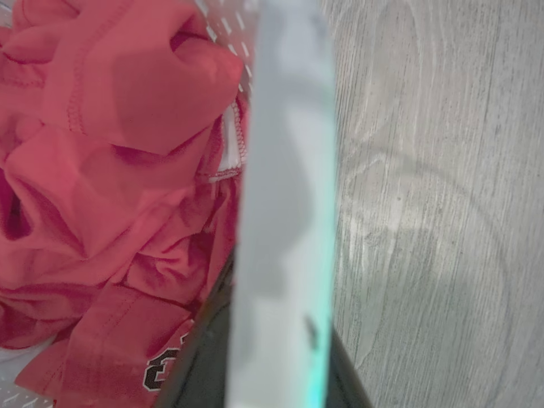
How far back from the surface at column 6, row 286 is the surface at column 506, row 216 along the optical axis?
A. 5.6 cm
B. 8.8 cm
A. 5.6 cm
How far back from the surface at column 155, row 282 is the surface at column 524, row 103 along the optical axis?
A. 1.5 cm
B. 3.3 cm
B. 3.3 cm
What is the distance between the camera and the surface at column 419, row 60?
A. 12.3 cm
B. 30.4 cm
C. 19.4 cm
C. 19.4 cm
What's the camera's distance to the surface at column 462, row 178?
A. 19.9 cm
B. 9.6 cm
A. 19.9 cm
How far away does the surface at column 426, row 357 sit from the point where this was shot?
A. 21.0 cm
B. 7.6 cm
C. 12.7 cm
A. 21.0 cm
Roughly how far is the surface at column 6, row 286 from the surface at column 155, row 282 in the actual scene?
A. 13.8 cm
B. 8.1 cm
B. 8.1 cm
